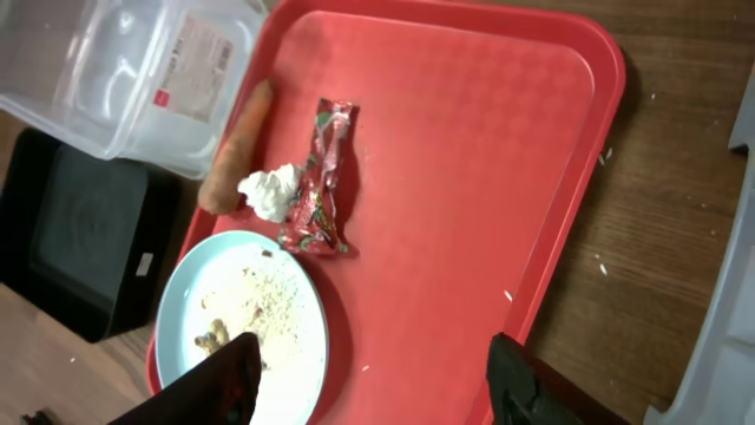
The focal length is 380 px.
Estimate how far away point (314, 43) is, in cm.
34.2
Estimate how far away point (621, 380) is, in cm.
22.1
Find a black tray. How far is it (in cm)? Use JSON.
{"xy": [81, 230], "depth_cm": 45.1}
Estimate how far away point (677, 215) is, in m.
0.220
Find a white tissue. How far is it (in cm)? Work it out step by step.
Pixel: (271, 188)
Edge pixels: (238, 184), (295, 195)
Apparent size = √((295 - 238)² + (195 - 184)²) = 58 px
Physical size ≈ 4.5 cm
Depth = focal length × physical size / apparent size = 380 × 4.5 / 58 = 29.5 cm
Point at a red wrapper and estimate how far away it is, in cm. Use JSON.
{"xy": [321, 177], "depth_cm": 29.7}
